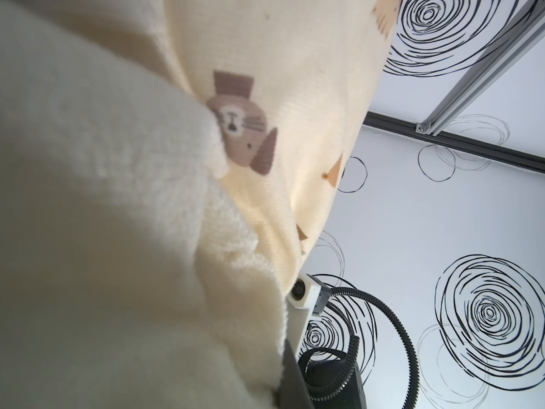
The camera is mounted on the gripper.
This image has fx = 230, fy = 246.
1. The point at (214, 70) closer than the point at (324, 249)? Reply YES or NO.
YES.
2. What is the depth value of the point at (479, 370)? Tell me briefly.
About 59.0 cm.
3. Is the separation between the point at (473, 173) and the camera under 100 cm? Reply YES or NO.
YES.
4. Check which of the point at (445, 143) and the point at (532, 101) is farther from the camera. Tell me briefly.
That would be the point at (445, 143).
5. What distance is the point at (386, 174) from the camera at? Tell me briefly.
73.5 cm or so.
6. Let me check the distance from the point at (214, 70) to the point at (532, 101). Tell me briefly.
That's roughly 83.0 cm.
